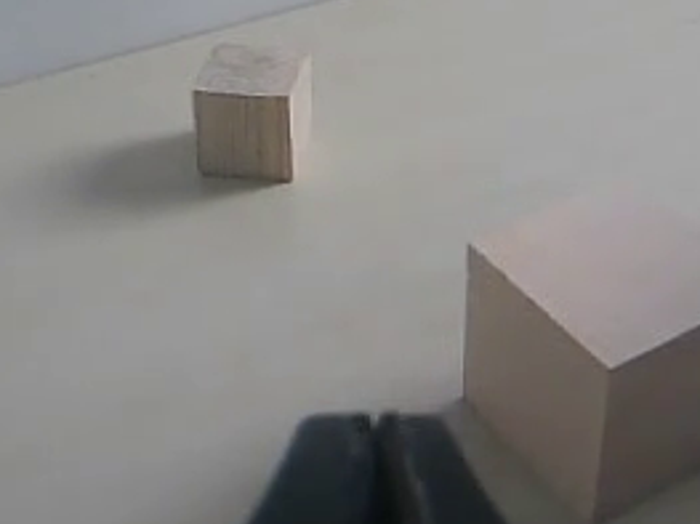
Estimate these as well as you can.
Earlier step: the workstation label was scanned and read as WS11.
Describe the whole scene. Two pale wooden blocks rest on a plain light surface, one at the upper left and one closer to the camera at the lower right. The upper-left block casts a soft shadow to its left. Dark, blurry gripper fingers show at the bottom edge.
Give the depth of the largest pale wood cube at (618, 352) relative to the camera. 43.6 cm
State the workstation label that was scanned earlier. The scanned workstation label was WS11.
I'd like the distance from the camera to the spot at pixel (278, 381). 54.4 cm
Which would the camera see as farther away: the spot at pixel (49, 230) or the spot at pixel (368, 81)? The spot at pixel (368, 81)
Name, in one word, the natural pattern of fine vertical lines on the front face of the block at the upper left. Grain
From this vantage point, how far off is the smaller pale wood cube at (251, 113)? 63.5 cm
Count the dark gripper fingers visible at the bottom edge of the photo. There are two dark gripper fingers.
